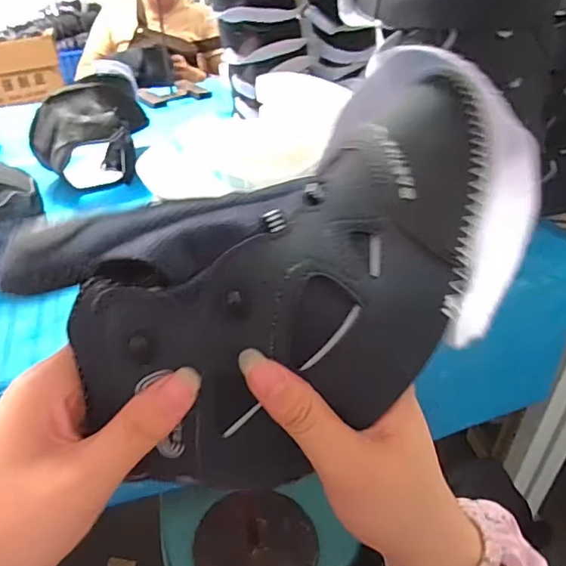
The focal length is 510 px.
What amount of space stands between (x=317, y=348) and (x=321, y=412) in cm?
2.6

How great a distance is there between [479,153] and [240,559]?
0.605m

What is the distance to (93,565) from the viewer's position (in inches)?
40.57

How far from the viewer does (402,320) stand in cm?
20.7

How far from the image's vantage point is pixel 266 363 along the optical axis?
0.205m

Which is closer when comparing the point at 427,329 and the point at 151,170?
the point at 427,329

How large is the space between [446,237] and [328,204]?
0.052m

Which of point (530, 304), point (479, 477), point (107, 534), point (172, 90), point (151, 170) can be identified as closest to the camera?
point (479, 477)

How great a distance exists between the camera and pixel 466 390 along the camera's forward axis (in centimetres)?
71.0

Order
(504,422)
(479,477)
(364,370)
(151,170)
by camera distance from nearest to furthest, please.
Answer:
(364,370) → (479,477) → (151,170) → (504,422)

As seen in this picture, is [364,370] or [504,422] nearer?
[364,370]

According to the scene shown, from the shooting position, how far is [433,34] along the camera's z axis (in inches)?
23.14

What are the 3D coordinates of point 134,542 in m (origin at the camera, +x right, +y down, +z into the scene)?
(-0.335, 0.588, 1.087)

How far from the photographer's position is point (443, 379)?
68.7 centimetres

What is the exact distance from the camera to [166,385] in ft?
0.630

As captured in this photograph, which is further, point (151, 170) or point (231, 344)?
point (151, 170)

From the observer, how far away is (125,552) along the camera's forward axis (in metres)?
1.074

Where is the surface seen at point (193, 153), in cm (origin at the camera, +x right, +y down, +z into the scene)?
(-13.8, -19.4, 80.3)

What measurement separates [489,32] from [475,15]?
0.073ft

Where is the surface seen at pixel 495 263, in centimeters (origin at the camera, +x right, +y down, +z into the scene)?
(8.4, -0.7, 21.3)

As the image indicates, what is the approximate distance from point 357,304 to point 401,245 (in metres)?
0.037

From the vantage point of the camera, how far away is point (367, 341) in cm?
21.0

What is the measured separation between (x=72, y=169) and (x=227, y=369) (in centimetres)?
86.1
